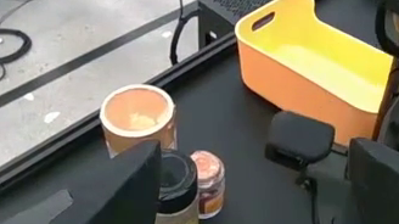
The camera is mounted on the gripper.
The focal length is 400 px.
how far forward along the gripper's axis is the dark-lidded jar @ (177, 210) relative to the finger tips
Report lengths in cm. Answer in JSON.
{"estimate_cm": 13.2}
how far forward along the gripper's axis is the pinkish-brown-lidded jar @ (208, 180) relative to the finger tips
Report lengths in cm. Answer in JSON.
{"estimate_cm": 18.9}
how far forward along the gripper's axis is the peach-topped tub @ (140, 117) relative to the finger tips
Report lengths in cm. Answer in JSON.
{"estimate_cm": 20.7}
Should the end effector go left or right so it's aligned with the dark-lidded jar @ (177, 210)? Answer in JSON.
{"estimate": "left"}
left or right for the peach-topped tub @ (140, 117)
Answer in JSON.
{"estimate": "left"}
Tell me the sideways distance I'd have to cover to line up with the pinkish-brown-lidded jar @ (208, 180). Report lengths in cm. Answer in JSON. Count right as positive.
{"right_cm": -1.6}
